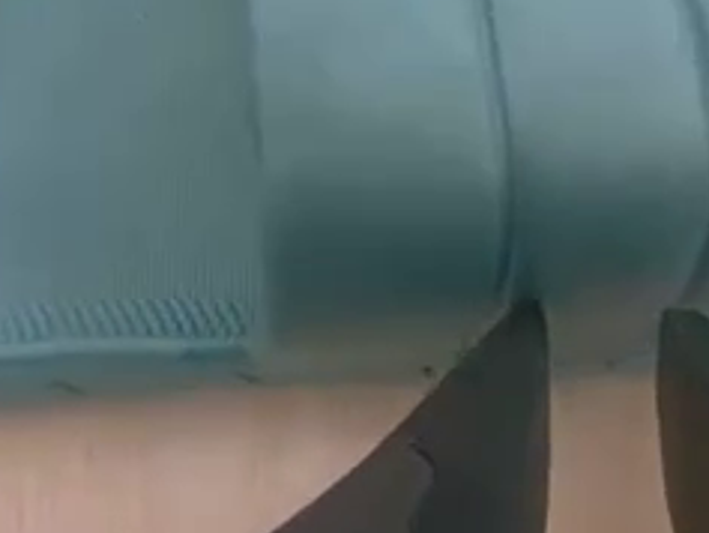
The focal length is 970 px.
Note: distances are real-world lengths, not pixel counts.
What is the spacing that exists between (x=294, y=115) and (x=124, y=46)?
0.06m

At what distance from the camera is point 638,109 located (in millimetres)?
98

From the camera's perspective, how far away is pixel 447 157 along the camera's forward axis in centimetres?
9.9

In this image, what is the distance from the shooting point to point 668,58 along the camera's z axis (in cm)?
10.0

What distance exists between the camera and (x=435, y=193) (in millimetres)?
99

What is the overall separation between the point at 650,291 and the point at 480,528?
0.06 meters

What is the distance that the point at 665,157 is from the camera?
0.10 meters

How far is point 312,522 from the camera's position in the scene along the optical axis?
0.06 m

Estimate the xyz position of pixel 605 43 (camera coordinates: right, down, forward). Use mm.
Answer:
(27, -24, 101)

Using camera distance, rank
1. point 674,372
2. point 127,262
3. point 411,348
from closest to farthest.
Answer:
point 674,372
point 411,348
point 127,262

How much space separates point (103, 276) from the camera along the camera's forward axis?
137 mm

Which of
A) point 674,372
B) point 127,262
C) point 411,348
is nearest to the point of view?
point 674,372

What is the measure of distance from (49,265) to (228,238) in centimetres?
2.5

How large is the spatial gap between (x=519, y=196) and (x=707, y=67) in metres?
0.03

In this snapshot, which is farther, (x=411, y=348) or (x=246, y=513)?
(x=246, y=513)

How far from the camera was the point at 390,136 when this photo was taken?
0.324ft

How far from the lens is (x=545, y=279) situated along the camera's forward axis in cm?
10.5

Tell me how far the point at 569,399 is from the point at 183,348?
5.7 cm

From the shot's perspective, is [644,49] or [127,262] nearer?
[644,49]

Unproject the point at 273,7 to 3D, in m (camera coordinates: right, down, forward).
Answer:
(-0.008, -0.027, 0.101)

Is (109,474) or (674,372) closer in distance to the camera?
(674,372)

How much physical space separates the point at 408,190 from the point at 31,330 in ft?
0.20

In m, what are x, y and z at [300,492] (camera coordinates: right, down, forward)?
(-0.007, 0.033, 0.149)
